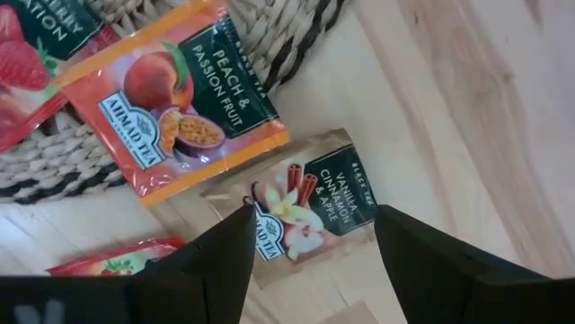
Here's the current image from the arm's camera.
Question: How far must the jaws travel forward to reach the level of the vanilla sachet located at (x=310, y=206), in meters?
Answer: To be level with the vanilla sachet located at (x=310, y=206), the gripper must still advance 0.036 m.

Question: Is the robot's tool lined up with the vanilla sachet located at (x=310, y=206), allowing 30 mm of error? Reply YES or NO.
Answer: YES

